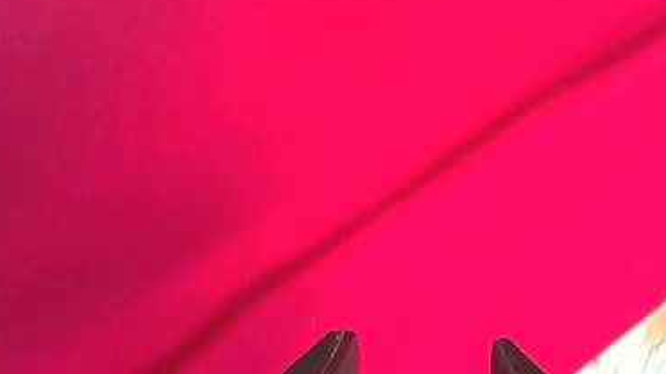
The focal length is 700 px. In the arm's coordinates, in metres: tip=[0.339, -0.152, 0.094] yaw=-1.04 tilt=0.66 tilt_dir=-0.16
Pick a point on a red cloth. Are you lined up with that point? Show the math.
Red cloth: at (435, 93)
Where the gripper would land if it went straight down: (312, 241)
Error right in the picture ~ 0.040 m
Error up in the picture ~ 0.041 m
Picture right, in the arm's axes = (cos(yaw), sin(yaw)) = (cos(-1.04), sin(-1.04)) = (0.506, -0.862)
Picture up, in the arm's axes = (-sin(yaw), cos(yaw)) = (0.862, 0.506)
Move = error right * picture right + error up * picture up = 0.040 * (0.506, -0.862) + 0.041 * (0.862, 0.506) = (0.056, -0.014) m
Target = tip + move = (0.339, -0.152) + (0.056, -0.014) = (0.395, -0.166) m
Distance to move = sqrt(0.056**2 + (-0.014)**2) = 0.058 m
Lined up (within 0.02 m)? 0.058 >= 0.02, so no
